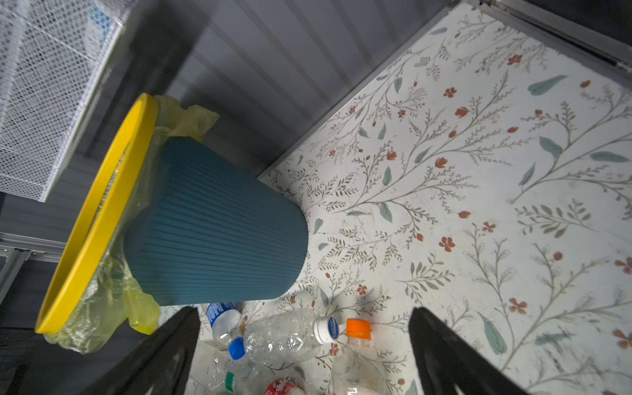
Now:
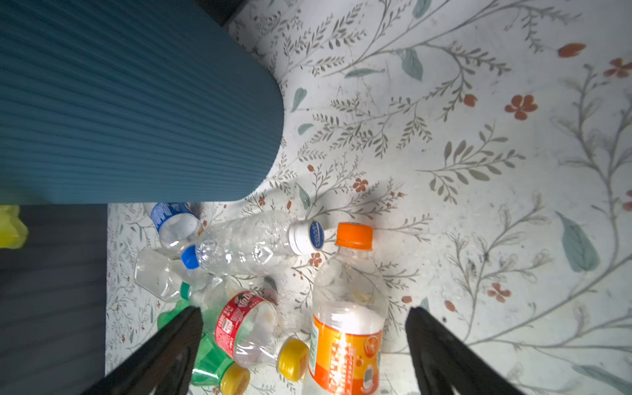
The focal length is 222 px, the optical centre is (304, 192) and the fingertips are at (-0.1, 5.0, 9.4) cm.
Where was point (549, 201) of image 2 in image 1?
[472, 304]
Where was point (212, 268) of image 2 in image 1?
[256, 356]
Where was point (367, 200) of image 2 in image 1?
[367, 301]
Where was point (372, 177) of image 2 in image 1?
[369, 284]
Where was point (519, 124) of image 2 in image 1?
[448, 254]
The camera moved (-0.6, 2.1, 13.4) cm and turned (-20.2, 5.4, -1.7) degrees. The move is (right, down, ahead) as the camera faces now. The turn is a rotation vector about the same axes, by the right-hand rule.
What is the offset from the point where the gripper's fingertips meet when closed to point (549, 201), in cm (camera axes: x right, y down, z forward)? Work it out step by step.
In image 1: (472, 304)
Lens distortion: small
Corrected for the turn = (472, 304) rotated by (20.2, -5.4, 1.7) degrees = (425, 218)
Disparity in x = 425 − 549 = -124 px
Pixels from centre = 425 − 304 = 121 px
Depth = (focal length × move right − pixels from centre × move ahead) / disparity = (222 × (-0.6) − 121 × 13.4) / (-124) = (-133.2 − 1621.4) / (-124) = -1754.6 / (-124) = 14.1 cm
Right of the camera = (x − centre x) × depth / focal length = (549 − 304) × 14.1 / 222 = 15.6 cm
Down from the camera = (y − centre y) × depth / focal length = (201 − 192) × 14.1 / 222 = 0.6 cm
From the fingertips = (right, down, depth) − fingertips = (15.6, 0.6, 14.1) − (-0.1, 5.0, 9.4) = (15.7, -4.4, 4.7) cm
Between the fingers? no
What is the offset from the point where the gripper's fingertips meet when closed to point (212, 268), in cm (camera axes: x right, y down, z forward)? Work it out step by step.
In image 1: (256, 356)
Lens distortion: small
Corrected for the turn = (256, 356) rotated by (20.2, -5.4, 1.7) degrees = (240, 257)
Disparity in x = 240 − 212 = 28 px
Pixels from centre = 240 − 304 = -64 px
Depth = (focal length × move right − pixels from centre × move ahead) / disparity = (222 × (-0.6) − (-64) × 13.4) / 28 = (-133.2 − (-857.6)) / 28 = 724.4 / 28 = 25.9 cm
Right of the camera ≈ -10.7 cm
Down from the camera ≈ 8.2 cm
From the fingertips = (right, down, depth) − fingertips = (-10.7, 8.2, 25.9) − (-0.1, 5.0, 9.4) = (-10.6, 3.2, 16.5) cm
Between the fingers? no
